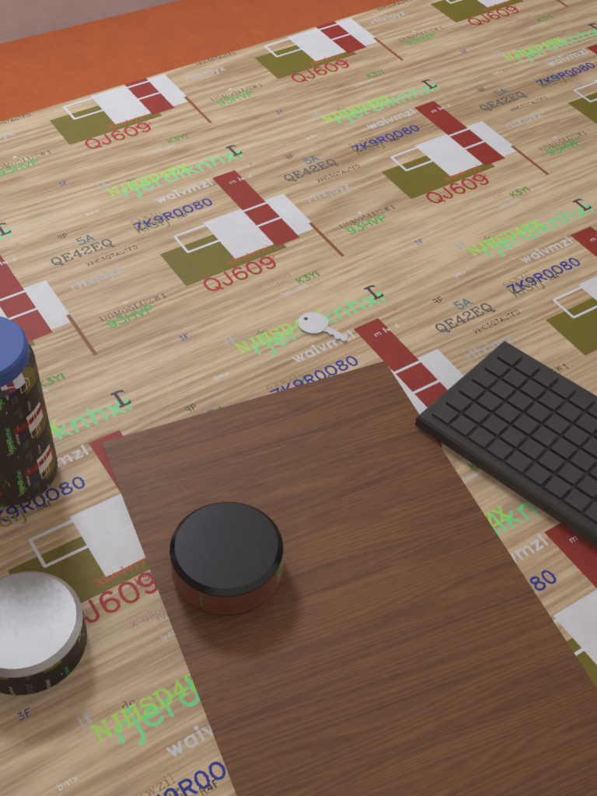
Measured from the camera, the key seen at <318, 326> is one hundred two centimetres away.
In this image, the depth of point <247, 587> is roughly seventy-nine centimetres.
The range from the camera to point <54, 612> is seventy-seven centimetres.
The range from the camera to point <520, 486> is eighty-eight centimetres.
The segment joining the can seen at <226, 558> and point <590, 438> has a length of thirty-three centimetres.
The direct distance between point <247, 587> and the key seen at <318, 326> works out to thirty-one centimetres.
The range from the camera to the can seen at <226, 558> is eighty centimetres.
